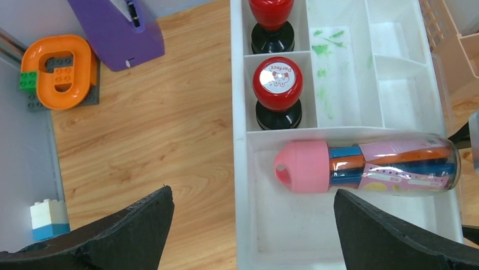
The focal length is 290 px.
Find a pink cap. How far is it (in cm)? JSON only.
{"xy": [302, 161], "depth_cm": 21.2}
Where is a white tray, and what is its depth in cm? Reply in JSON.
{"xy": [373, 97], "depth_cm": 23.8}
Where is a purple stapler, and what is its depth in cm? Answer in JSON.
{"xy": [118, 21], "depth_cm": 42.7}
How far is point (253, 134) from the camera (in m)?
0.21
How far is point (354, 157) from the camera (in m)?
0.21
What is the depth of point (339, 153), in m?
0.21
